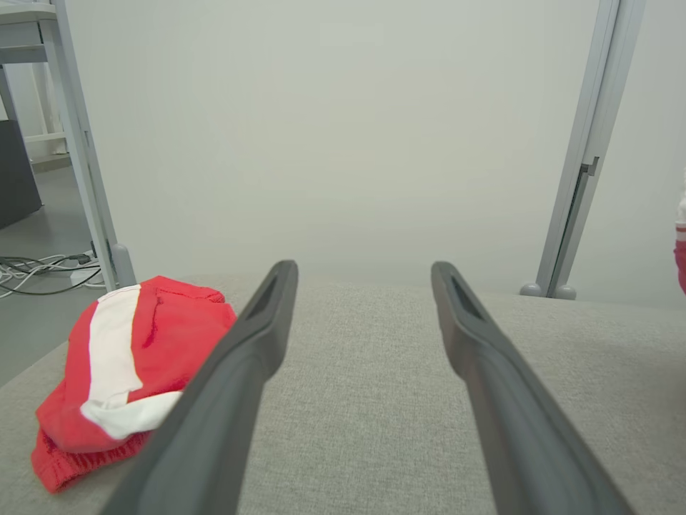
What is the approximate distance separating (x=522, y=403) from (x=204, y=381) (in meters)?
0.060

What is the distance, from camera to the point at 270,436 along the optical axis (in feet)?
0.811

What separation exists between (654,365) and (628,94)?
1.562 ft

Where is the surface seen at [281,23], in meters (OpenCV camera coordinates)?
(-0.107, -0.404, 0.598)

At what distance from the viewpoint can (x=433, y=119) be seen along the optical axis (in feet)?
1.985

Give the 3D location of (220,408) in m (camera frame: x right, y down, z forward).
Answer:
(-0.022, 0.027, 0.065)

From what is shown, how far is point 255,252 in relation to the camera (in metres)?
0.805

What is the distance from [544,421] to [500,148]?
0.634 metres

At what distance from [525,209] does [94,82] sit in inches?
35.05

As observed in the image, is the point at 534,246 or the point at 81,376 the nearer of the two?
the point at 81,376

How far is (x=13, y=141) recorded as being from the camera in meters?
1.557

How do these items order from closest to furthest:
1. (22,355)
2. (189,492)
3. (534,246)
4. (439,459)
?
(189,492), (439,459), (534,246), (22,355)

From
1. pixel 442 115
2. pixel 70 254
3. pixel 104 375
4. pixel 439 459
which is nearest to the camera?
pixel 439 459

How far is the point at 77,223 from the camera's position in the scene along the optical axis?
164.9 centimetres

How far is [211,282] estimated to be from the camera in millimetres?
489

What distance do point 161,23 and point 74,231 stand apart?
1282 millimetres

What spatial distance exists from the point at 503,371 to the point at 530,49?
643 mm

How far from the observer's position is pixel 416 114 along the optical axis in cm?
60.9

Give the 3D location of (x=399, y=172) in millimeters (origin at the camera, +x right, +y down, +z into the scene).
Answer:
(107, -162, 658)

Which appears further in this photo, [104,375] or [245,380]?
[104,375]

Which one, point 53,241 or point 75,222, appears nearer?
point 53,241

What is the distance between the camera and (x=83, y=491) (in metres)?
0.221

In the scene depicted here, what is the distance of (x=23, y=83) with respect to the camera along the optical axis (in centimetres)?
259.5
